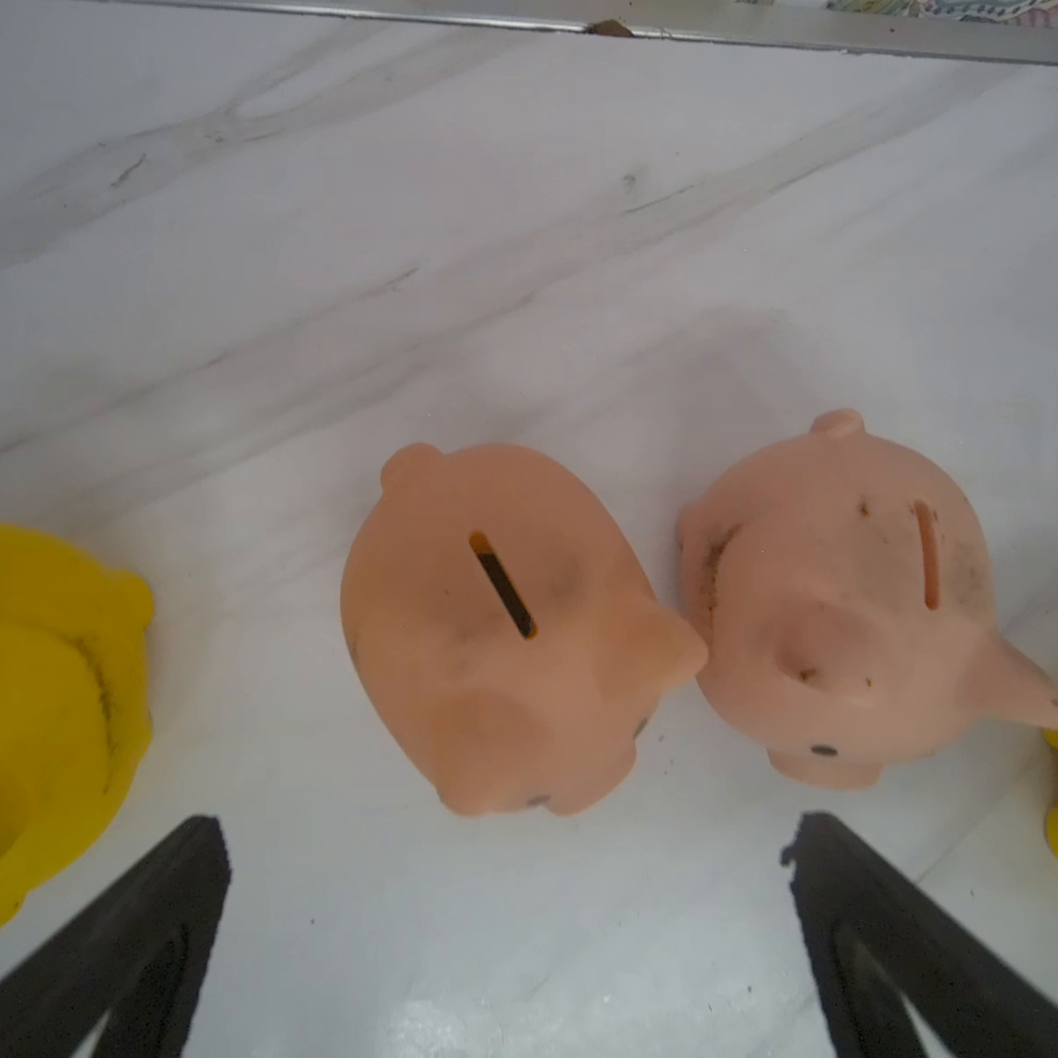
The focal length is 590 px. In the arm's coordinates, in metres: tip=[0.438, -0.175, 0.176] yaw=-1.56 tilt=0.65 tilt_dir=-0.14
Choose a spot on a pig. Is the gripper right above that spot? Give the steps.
Pig: at (517, 644)
Going straight down, the gripper lands at: (488, 768)
Offset right in the image ≈ 0.007 m
Offset up in the image ≈ 0.028 m
Image right, in the arm's axes = (cos(yaw), sin(yaw)) = (cos(-1.56), sin(-1.56)) = (0.011, -1.000)
Image up, in the arm's axes = (-sin(yaw), cos(yaw)) = (1.000, 0.011)
Move = offset right × image right + offset up × image up = 0.007 × (0.011, -1.000) + 0.028 × (1.000, 0.011) = (0.028, -0.007) m
New position = tip + move = (0.438, -0.175) + (0.028, -0.007) = (0.466, -0.182) m
Distance to move = √(0.028² + (-0.007)²) = 0.029 m
Lined up (within 0.02 m)? 0.029 ≥ 0.02, so no
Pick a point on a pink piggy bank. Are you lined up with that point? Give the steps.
Pink piggy bank: at (834, 556)
Going straight down, the gripper lands at: (488, 768)
Offset right in the image ≈ 0.106 m
Offset up in the image ≈ 0.052 m
Image right, in the arm's axes = (cos(yaw), sin(yaw)) = (cos(-1.56), sin(-1.56)) = (0.011, -1.000)
Image up, in the arm's axes = (-sin(yaw), cos(yaw)) = (1.000, 0.011)
Move = offset right × image right + offset up × image up = 0.106 × (0.011, -1.000) + 0.052 × (1.000, 0.011) = (0.053, -0.105) m
New position = tip + move = (0.438, -0.175) + (0.053, -0.105) = (0.491, -0.280) m
Distance to move = √(0.053² + (-0.105)²) = 0.118 m
Lined up (within 0.02 m)? 0.118 ≥ 0.02, so no
